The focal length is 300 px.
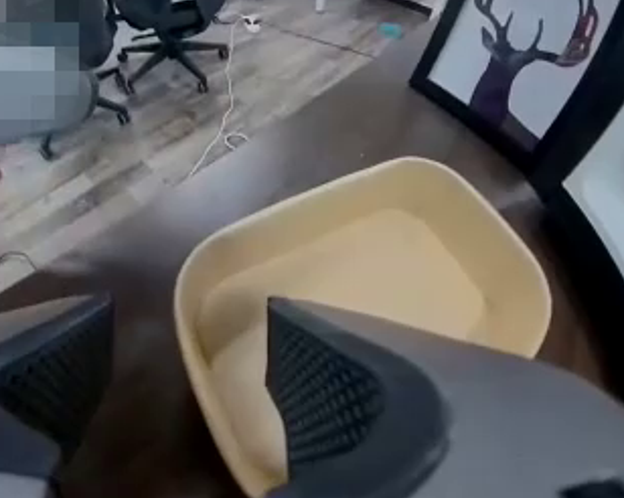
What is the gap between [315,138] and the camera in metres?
0.236

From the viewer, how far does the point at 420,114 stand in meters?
0.287

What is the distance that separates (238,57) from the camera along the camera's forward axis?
1560 mm

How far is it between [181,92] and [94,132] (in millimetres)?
506

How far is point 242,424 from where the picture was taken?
5.41 inches

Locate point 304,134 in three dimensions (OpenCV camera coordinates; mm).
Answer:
(-2, -89, 237)

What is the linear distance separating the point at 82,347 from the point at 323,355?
0.212 ft

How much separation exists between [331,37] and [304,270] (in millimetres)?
2316

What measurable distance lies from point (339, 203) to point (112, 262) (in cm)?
12.9

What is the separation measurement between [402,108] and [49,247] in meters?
1.106

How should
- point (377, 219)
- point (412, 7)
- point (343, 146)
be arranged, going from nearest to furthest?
point (377, 219) → point (343, 146) → point (412, 7)

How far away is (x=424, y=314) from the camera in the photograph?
0.603ft

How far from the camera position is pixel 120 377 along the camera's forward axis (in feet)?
0.420

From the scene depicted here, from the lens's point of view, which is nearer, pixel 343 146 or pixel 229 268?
pixel 229 268

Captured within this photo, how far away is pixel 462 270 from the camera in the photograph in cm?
20.0

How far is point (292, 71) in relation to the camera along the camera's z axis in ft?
5.241

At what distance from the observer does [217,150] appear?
1186 mm

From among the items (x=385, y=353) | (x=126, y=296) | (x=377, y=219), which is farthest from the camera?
(x=377, y=219)

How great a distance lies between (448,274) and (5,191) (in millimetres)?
1436

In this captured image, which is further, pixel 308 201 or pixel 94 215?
pixel 94 215

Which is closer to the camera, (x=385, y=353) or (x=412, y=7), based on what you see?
(x=385, y=353)

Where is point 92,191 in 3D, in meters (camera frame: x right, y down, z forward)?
(-0.813, -0.179, 0.941)

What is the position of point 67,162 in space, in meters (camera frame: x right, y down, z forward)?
(-0.990, -0.309, 0.957)
